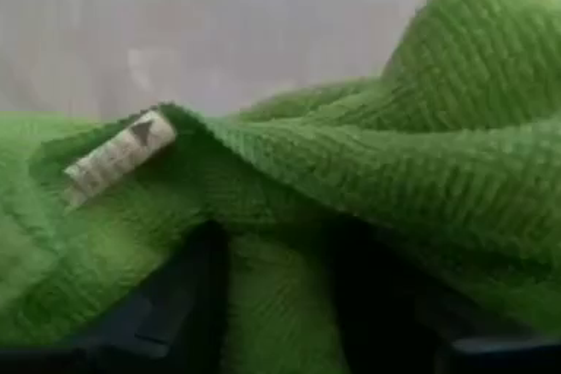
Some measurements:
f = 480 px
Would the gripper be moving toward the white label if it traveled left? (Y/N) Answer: Y.
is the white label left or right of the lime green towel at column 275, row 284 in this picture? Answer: Left.
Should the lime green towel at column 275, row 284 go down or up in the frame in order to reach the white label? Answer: Up.
